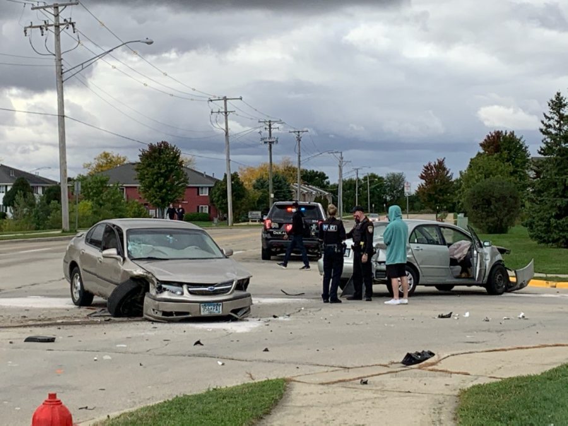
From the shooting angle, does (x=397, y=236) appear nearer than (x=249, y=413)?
No

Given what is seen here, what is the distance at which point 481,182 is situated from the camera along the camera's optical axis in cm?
4544

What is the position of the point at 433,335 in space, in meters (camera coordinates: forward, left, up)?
(10.39, -1.96, -1.61)

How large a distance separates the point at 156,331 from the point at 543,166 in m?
24.5

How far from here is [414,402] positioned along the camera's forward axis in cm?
656

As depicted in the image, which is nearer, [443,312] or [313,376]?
[313,376]

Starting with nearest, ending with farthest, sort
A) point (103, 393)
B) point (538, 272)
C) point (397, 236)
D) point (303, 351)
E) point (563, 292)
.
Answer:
1. point (103, 393)
2. point (303, 351)
3. point (397, 236)
4. point (563, 292)
5. point (538, 272)

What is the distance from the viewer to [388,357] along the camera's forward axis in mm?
8820

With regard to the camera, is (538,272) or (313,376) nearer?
(313,376)

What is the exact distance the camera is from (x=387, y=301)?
14.1 metres

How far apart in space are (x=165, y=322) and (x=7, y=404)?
451 cm

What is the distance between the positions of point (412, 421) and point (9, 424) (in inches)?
123

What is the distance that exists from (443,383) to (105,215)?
5411 centimetres

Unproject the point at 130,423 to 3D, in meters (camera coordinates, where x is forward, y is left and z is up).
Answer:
(5.80, 1.12, -1.55)

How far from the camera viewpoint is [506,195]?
43.8m

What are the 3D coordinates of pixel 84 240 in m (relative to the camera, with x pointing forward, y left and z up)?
(14.22, 3.59, -0.50)

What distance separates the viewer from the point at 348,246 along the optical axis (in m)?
15.6

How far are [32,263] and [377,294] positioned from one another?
12.2 meters

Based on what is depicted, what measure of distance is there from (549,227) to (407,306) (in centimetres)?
1805

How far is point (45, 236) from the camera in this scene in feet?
132

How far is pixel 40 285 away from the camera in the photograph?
17844 millimetres

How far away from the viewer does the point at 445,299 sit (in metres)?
15.1

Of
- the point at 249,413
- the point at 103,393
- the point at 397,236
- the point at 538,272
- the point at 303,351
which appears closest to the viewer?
the point at 249,413
